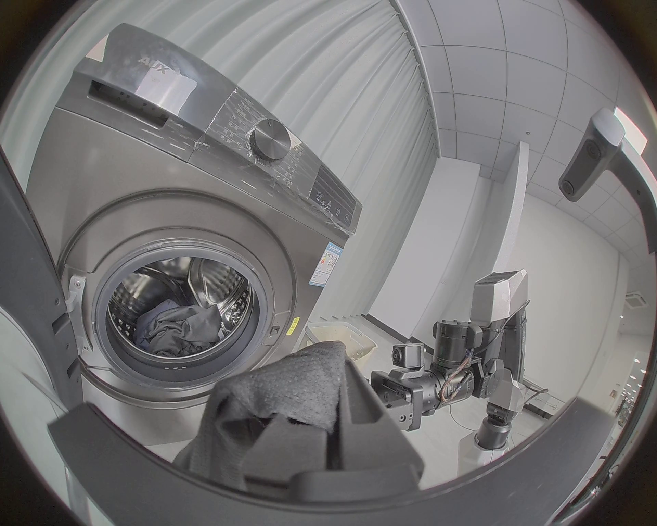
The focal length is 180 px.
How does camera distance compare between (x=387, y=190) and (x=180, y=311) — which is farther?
(x=387, y=190)

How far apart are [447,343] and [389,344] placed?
6.700ft

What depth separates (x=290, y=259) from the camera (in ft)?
1.157

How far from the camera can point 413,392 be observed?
0.482 ft

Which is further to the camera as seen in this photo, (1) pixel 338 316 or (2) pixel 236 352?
(1) pixel 338 316

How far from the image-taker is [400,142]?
1454 millimetres

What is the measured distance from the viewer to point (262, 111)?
197 millimetres

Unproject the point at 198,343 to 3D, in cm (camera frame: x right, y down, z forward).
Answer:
(-31.4, 19.8, 34.7)

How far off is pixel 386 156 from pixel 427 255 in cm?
149.8

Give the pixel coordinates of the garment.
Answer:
[295,383]

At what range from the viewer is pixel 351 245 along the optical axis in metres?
1.535

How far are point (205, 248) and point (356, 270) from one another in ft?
5.319

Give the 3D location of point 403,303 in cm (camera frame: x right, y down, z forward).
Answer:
(104.2, 57.2, 232.8)

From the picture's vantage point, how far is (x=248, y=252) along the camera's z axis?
29.0cm

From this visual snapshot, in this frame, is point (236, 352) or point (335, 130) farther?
point (335, 130)

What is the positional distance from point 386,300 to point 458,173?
2282mm

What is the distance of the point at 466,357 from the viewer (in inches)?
7.00

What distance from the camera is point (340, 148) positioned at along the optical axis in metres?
1.009
